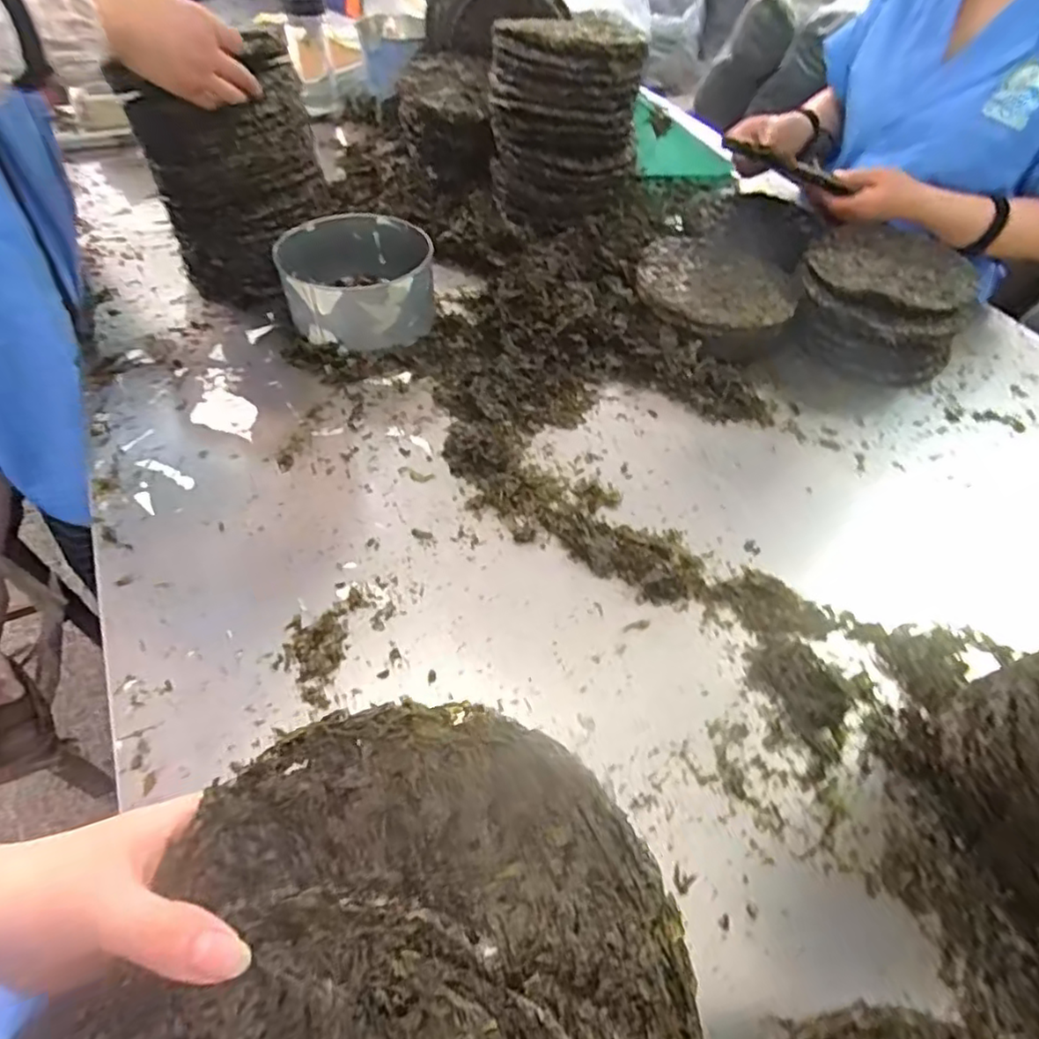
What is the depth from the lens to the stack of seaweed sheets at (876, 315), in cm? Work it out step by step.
Opposite edges: (799, 308), (977, 307)
True span parallel to the image plane ≈ 22.8 cm
Span in pixels = √((977 - 799)² + (308 - 307)²) = 178 px
Focal length ≈ 620 px
Depth = focal length × true span / span in pixels = 620 × 22.8 / 178 = 79.4 cm
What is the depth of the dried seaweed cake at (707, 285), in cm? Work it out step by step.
Opposite edges: (638, 262), (792, 316)
True span parallel to the image plane ≈ 21.0 cm
Span in pixels = √((792 - 638)² + (316 - 262)²) = 163 px
Depth = focal length × true span / span in pixels = 620 × 21.0 / 163 = 79.9 cm
